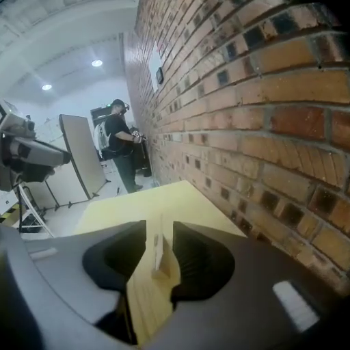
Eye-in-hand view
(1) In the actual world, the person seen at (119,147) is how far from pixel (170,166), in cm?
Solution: 85.7
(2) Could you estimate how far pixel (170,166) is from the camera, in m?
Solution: 0.918
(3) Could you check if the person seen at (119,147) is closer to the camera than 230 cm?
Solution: Yes.
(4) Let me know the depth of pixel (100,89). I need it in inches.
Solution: 126.5
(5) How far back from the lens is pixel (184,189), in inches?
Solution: 21.8
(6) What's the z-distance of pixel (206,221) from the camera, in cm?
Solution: 35.1
